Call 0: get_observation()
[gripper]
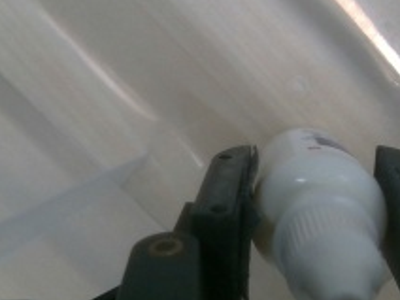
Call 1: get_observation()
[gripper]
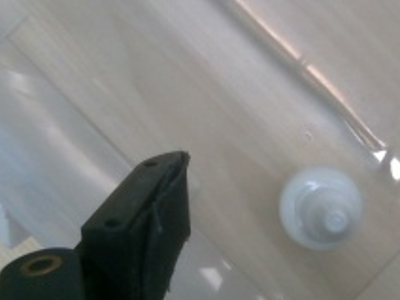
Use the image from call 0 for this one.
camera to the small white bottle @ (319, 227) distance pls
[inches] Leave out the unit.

2.6

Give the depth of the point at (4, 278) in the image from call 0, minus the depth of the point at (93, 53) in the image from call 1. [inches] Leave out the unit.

-1.8

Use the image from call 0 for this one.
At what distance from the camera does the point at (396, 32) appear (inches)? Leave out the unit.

4.9

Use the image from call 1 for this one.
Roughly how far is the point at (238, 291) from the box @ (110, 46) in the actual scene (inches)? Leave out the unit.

5.4

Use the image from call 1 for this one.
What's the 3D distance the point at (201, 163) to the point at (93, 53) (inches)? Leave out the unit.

3.0

